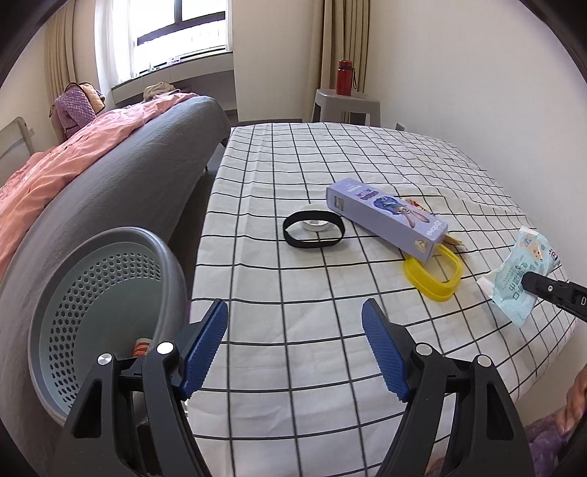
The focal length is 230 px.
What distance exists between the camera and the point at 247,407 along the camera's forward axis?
132mm

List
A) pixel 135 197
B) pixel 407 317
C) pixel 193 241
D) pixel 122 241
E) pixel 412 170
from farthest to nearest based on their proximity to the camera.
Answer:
pixel 193 241
pixel 135 197
pixel 412 170
pixel 122 241
pixel 407 317

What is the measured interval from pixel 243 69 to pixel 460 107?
1.642m

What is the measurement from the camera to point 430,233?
191 mm

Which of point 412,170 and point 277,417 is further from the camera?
point 412,170

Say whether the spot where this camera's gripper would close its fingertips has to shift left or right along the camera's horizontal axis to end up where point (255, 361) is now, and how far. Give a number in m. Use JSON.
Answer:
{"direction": "left", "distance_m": 0.030}

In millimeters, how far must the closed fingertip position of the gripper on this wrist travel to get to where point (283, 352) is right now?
59

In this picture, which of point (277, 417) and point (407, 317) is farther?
point (407, 317)

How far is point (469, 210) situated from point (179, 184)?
2.530 feet

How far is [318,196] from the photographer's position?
12.27 inches

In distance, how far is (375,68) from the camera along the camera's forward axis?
3.773 ft

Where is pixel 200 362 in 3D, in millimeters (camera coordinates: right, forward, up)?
(-37, 75, -44)

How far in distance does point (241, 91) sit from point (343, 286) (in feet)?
6.511

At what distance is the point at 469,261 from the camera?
0.761ft

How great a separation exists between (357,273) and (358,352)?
3.28 inches

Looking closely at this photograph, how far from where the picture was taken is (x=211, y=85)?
1.708 m

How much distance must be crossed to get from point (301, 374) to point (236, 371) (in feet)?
0.164

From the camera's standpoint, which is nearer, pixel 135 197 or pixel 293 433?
pixel 293 433

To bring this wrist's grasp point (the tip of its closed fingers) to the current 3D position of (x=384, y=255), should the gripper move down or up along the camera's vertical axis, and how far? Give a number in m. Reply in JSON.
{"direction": "up", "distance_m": 0.029}

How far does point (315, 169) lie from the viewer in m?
0.365

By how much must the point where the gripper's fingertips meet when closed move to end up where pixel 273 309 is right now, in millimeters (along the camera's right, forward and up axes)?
(-18, 61, -17)

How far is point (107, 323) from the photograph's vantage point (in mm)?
271

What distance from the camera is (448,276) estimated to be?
0.217m

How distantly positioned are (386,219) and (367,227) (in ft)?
0.108

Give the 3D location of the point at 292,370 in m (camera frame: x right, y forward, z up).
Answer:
(-0.002, 0.157, -0.092)

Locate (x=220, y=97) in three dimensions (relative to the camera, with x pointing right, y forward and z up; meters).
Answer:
(-0.760, 1.830, 1.569)

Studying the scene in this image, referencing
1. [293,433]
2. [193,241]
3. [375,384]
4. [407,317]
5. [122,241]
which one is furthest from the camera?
[193,241]
